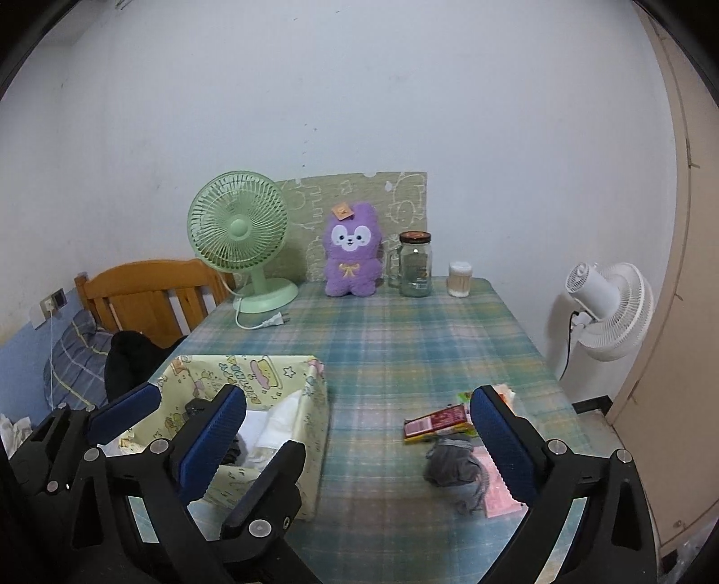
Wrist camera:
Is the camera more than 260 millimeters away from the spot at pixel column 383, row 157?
yes
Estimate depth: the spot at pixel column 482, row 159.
The depth is 56.6 centimeters.
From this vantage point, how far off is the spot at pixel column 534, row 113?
47.5 centimeters.
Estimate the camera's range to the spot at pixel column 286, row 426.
I'd say 25.0 centimeters.
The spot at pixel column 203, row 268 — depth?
It's 72.8 centimeters away.
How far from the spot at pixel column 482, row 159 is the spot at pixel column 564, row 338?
66.7 centimeters
